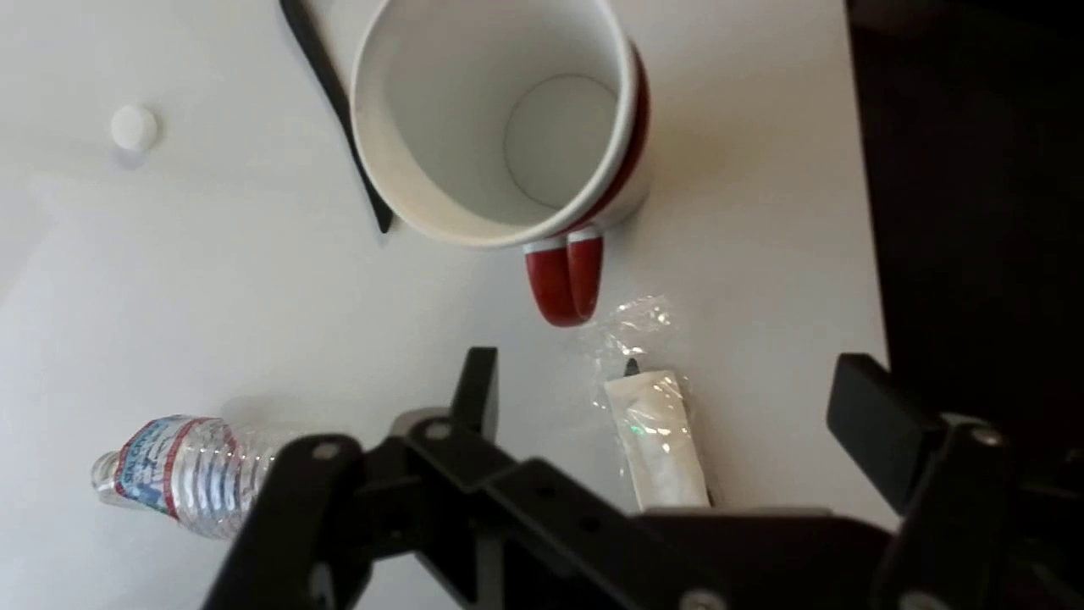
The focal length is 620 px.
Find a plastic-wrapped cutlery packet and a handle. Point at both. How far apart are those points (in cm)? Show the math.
Plastic-wrapped cutlery packet: pixel (660, 440), depth ≈ 31.0 cm
Handle: pixel (564, 283), depth ≈ 24.5 cm
Difference across the image ≈ 9.1 cm
Depth difference = 31.0 - 24.5 = 6.5 cm
Total distance = √(difference across the image² + depth difference²) = √(9.1² + 6.5²) = 11.2 cm
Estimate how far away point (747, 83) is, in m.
0.303
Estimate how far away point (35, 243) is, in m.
0.432
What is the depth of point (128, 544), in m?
0.433
